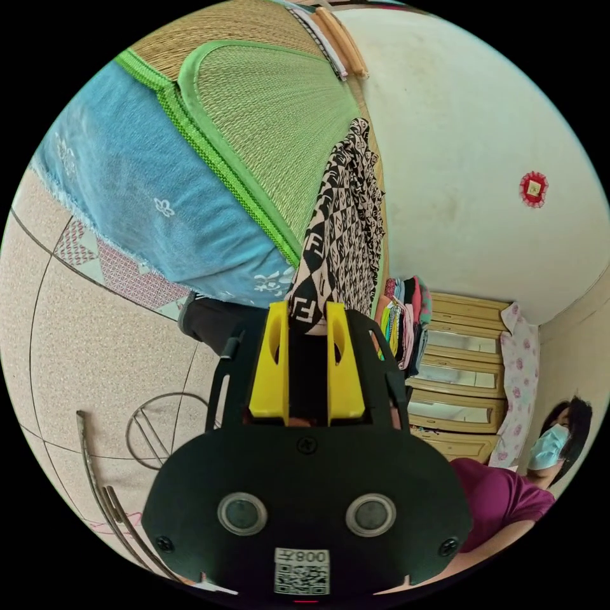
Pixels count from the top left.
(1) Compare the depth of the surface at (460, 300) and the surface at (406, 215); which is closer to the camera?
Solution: surface at (406, 215)
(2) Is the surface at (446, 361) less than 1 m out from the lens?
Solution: No.
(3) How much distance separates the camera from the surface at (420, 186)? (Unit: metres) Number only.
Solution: 0.92
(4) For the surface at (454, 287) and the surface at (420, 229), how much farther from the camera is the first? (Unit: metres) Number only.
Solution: 0.51
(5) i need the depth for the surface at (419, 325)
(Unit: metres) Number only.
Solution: 1.49
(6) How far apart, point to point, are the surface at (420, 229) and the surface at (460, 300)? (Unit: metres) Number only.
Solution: 1.25
